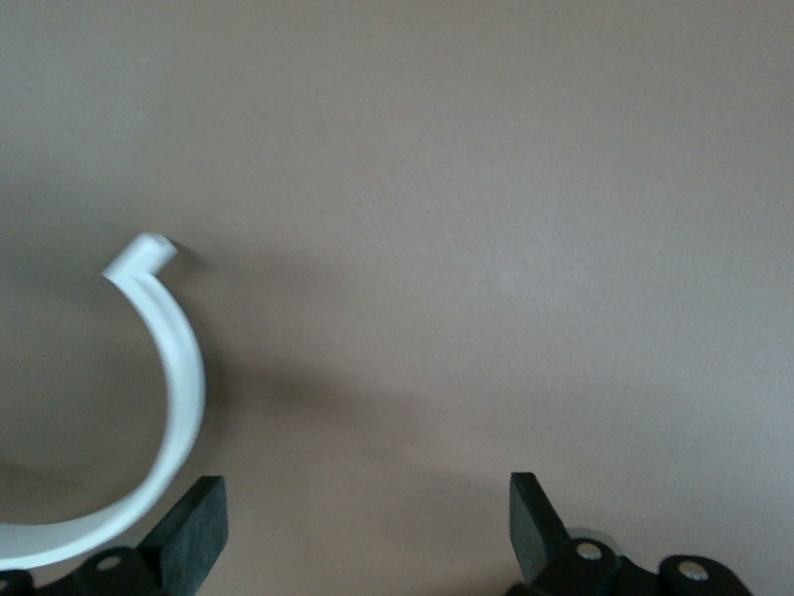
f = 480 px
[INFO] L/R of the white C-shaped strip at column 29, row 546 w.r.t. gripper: left
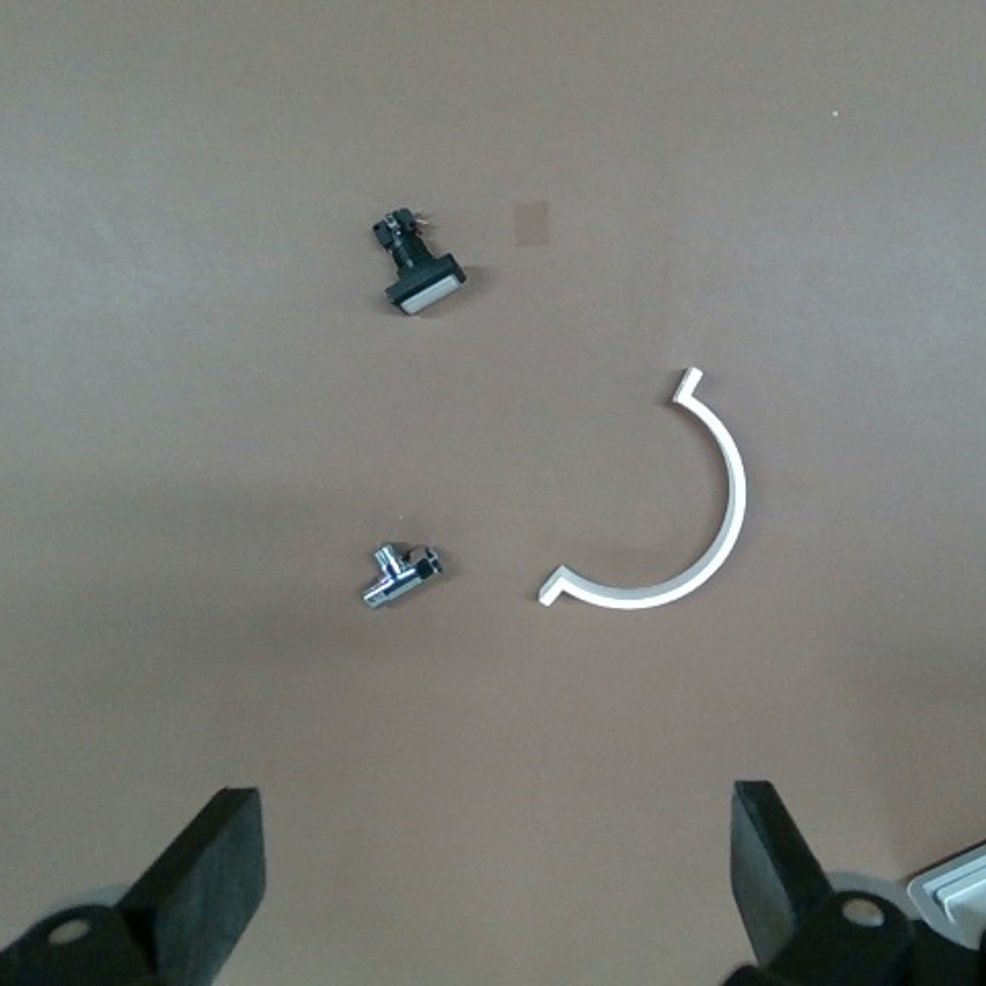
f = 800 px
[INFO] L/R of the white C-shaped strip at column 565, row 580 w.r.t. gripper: right
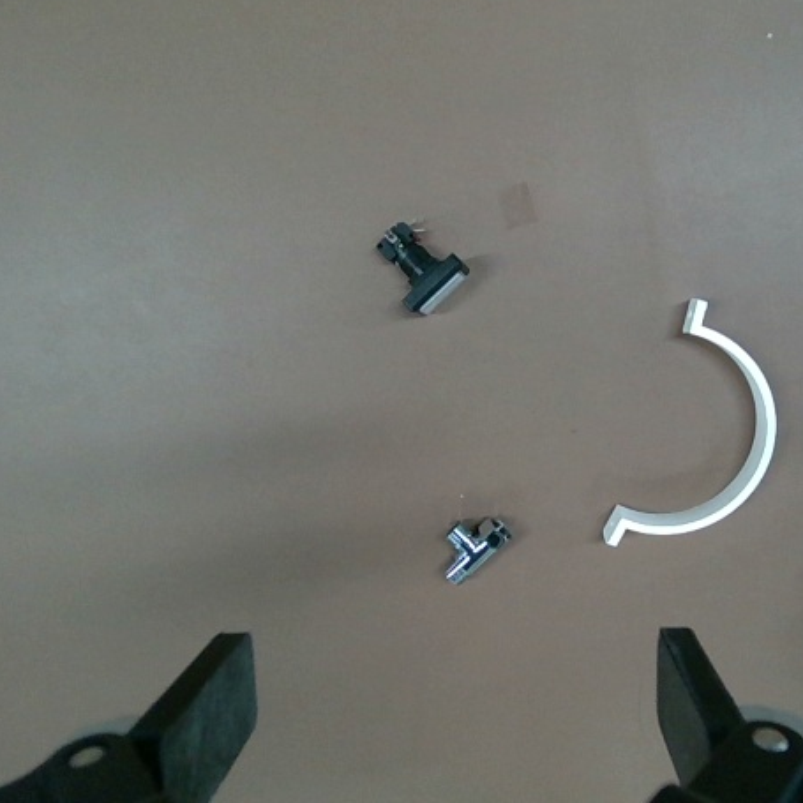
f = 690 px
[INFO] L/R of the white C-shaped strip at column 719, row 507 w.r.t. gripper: right
